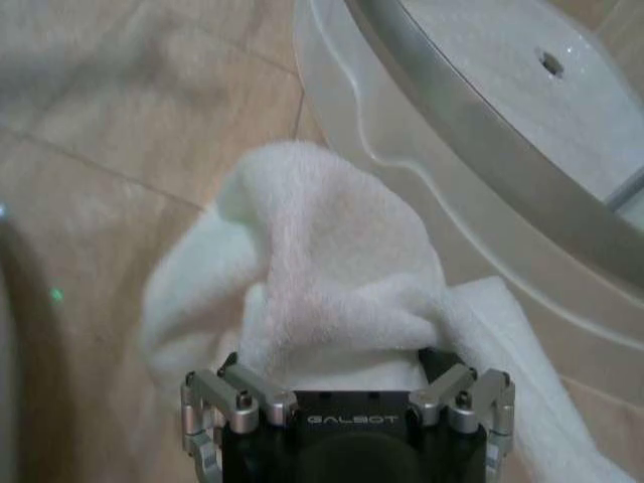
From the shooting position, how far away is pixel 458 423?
4.71 inches
